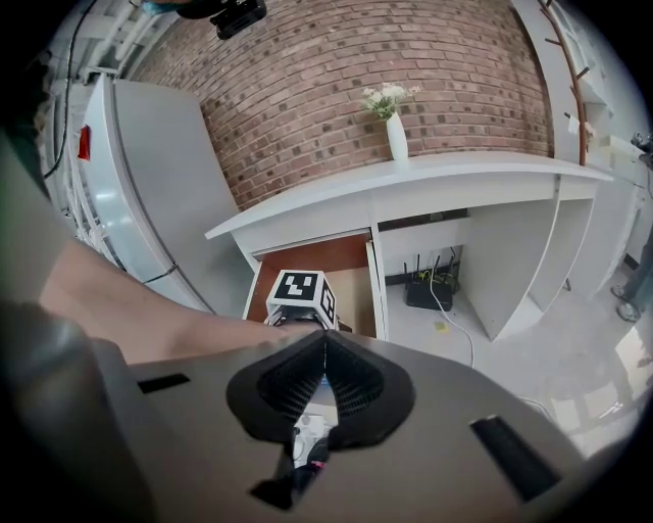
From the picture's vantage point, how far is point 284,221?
0.934ft

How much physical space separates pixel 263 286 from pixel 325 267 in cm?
16.6

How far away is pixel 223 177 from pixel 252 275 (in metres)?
0.571

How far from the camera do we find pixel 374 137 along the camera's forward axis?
58.6 cm

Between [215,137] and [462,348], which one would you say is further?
[215,137]

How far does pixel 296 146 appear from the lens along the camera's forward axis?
646mm

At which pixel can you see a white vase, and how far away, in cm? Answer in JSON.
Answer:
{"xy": [397, 138], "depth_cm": 50.8}

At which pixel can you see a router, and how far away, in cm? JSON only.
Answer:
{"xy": [430, 295], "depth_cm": 79.8}

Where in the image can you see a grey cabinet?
[153,194]

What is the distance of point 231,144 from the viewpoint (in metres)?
0.647

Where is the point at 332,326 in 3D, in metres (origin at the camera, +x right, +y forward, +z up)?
(0.004, 0.206, -0.094)

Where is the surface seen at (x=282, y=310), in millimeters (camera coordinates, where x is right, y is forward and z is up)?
(-62, 194, -67)

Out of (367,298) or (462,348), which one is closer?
(367,298)

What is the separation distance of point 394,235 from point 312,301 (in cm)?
64.0

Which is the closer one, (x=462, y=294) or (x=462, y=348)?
(x=462, y=348)

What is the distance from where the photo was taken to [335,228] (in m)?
0.287

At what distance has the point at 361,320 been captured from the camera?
0.324m

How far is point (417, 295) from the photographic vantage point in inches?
32.68

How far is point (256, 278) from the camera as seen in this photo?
0.360 metres

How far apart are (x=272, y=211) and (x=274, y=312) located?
14.6 centimetres
